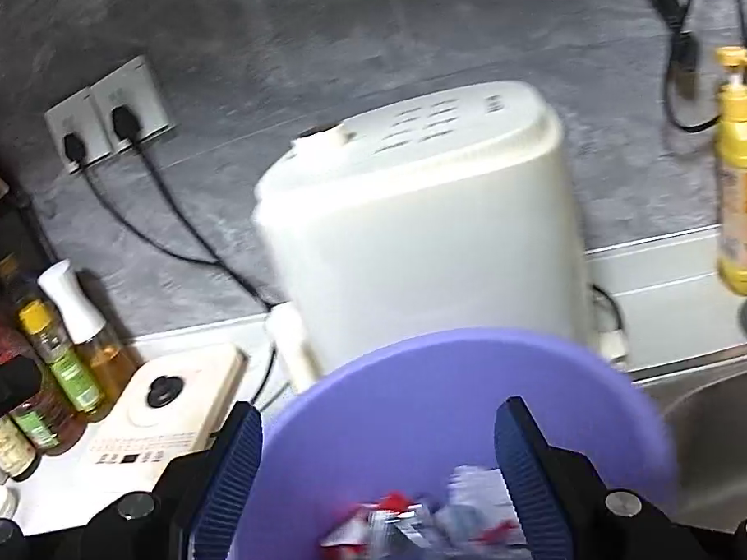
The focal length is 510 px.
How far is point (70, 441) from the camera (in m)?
0.574
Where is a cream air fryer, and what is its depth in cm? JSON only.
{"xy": [417, 215], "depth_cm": 26.0}
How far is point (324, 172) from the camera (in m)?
0.294
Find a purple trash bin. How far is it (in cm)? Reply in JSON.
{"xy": [408, 412], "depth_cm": 28.2}
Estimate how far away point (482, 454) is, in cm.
28.8
